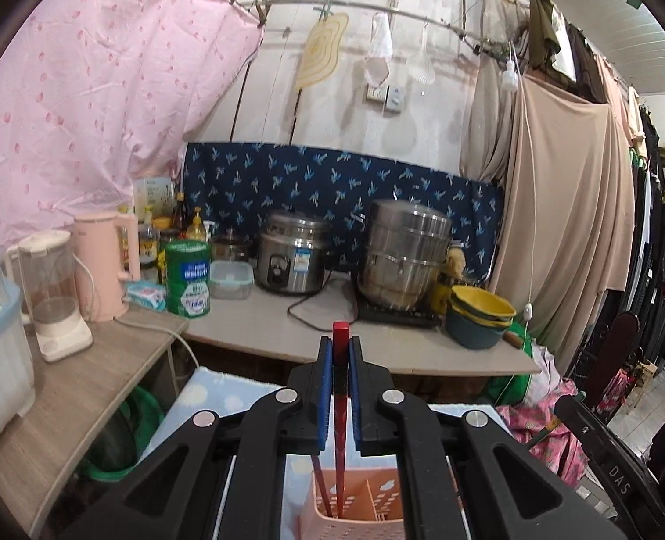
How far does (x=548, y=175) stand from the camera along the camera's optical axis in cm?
84.9

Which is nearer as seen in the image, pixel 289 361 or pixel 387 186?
pixel 289 361

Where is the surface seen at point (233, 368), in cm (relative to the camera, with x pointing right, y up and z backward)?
(-25.8, -25.5, -63.7)

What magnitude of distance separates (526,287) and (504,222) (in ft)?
1.113

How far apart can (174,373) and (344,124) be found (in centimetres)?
115.6

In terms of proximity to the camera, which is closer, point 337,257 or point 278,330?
point 278,330

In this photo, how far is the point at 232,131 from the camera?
107.5cm

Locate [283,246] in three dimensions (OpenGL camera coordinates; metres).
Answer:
(-0.154, 0.073, -0.833)

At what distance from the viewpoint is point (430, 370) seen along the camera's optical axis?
2.027 ft

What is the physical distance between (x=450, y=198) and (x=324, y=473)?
1130 millimetres

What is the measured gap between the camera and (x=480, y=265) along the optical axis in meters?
1.026

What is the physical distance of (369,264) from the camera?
827mm

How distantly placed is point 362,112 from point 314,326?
3.109 ft

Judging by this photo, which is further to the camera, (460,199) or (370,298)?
(460,199)

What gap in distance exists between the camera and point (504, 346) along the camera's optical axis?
2.555 feet

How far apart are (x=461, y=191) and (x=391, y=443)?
3.956 ft

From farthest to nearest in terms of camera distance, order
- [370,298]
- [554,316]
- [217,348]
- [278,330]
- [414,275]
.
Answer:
[554,316], [370,298], [414,275], [278,330], [217,348]

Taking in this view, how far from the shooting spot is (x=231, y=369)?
0.639 metres

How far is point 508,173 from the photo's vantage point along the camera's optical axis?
0.935 meters

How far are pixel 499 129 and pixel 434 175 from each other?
1.359ft

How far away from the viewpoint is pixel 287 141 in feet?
3.605

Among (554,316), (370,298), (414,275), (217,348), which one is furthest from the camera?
(554,316)

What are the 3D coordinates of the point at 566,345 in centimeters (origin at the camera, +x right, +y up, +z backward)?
(113.7, -36.8, -90.9)
